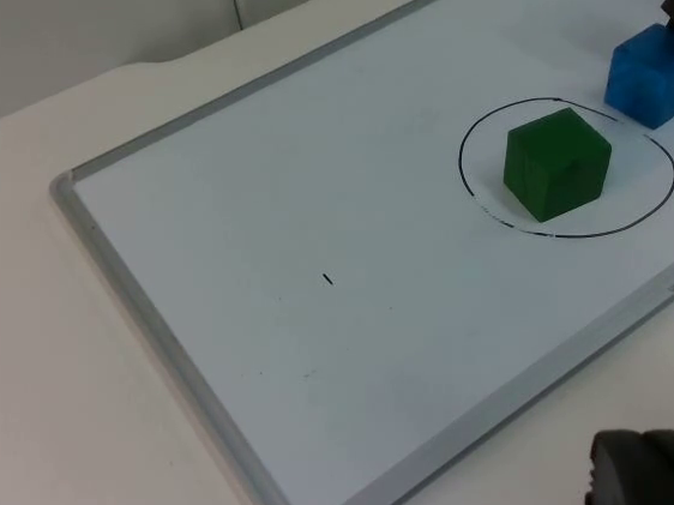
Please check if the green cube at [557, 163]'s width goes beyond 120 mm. No
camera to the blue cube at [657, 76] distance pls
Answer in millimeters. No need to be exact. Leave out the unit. 538
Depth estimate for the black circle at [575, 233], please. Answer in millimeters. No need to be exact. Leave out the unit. 507
